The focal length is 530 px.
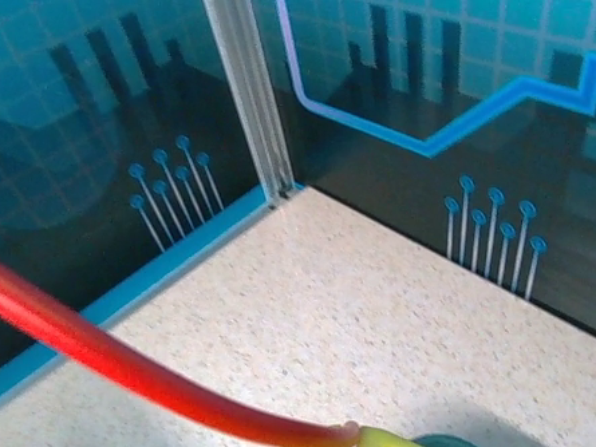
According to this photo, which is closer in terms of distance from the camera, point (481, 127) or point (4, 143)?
point (481, 127)

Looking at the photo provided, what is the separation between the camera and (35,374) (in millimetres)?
657

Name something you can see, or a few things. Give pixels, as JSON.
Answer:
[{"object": "red cable", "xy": [117, 351]}]

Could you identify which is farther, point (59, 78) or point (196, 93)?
point (196, 93)

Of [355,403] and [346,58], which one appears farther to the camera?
[346,58]

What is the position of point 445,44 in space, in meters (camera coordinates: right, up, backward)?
(0.138, 0.166, -0.490)

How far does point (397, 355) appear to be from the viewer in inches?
22.10

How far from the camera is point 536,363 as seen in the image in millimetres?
518

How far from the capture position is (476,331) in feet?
1.85

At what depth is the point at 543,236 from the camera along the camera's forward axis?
20.37 inches

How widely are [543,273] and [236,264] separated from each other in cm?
38.8

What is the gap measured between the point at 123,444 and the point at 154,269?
0.878 ft

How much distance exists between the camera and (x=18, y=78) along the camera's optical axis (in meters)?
0.57

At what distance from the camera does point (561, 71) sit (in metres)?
0.42

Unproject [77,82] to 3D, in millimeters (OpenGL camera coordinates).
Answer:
(-240, 153, -609)

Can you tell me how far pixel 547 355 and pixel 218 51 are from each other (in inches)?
21.58

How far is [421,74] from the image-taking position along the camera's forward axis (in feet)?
1.74

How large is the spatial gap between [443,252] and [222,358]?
0.30 meters
